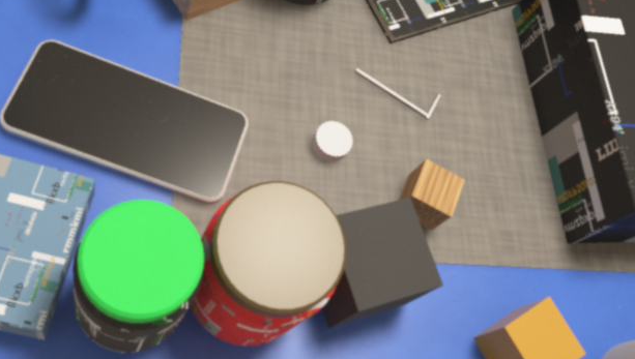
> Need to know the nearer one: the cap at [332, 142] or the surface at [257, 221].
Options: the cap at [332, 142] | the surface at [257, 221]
the surface at [257, 221]
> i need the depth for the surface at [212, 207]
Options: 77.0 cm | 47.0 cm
47.0 cm
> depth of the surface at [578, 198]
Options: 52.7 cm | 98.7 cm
52.7 cm
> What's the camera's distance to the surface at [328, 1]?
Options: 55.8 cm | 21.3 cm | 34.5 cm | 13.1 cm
55.8 cm
